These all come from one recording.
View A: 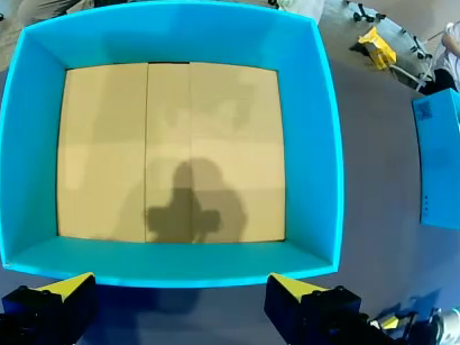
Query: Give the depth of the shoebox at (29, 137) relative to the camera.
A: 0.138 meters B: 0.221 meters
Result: B
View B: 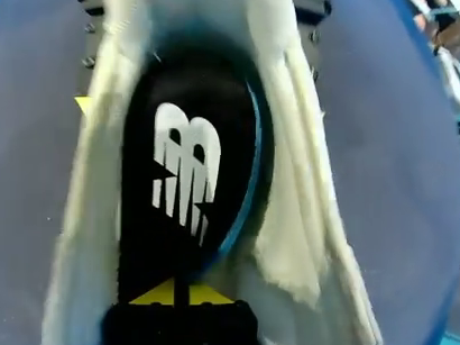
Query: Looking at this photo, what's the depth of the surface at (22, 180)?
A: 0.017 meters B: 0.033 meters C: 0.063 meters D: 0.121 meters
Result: D
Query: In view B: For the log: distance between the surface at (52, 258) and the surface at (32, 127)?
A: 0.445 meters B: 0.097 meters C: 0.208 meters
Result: B
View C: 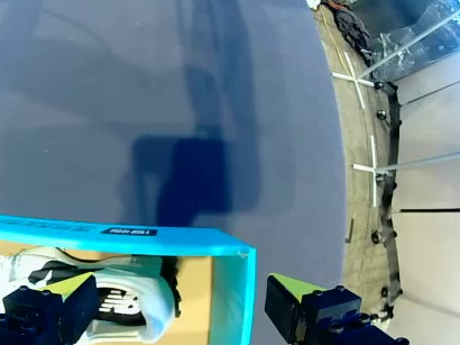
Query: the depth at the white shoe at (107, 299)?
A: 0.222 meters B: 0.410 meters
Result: A
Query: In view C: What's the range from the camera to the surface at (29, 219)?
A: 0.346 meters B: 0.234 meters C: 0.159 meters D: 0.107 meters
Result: B
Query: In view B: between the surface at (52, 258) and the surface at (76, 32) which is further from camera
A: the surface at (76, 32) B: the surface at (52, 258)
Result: A
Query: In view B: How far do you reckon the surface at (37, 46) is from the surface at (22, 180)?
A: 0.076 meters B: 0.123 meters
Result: B
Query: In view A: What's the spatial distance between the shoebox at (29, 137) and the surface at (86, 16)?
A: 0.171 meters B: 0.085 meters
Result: A
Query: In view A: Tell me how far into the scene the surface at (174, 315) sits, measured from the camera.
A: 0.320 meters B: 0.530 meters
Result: A
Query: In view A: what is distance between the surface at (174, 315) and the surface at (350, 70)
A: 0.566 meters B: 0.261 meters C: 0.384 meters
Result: A
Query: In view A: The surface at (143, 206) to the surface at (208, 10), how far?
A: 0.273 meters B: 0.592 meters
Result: A
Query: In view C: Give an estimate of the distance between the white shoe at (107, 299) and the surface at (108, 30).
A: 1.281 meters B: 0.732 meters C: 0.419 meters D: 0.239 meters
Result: C
